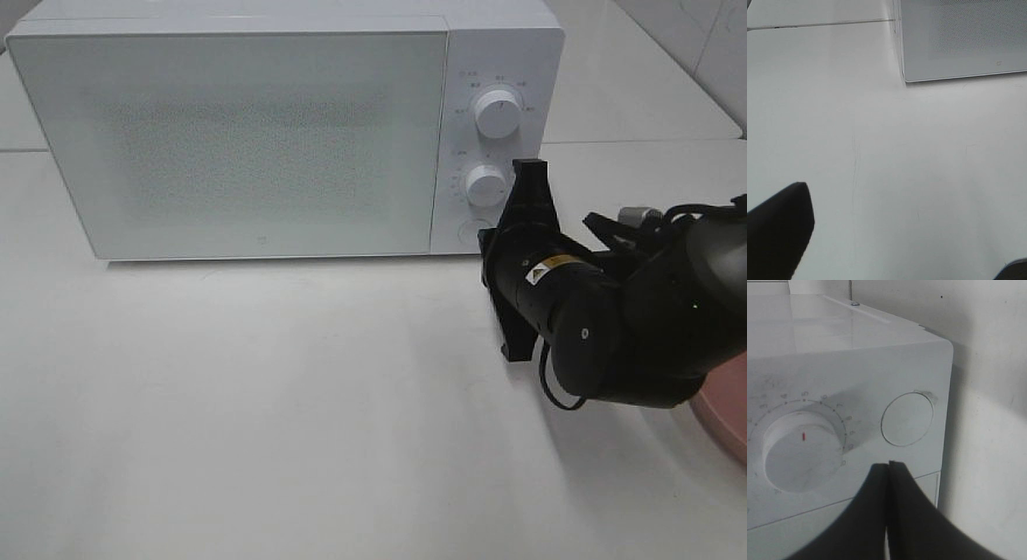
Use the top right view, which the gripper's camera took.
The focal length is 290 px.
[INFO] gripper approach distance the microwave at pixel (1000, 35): 0.398 m
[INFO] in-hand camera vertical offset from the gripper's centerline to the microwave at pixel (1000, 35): up: 0.045 m
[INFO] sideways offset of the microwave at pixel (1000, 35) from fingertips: right: 0.125 m
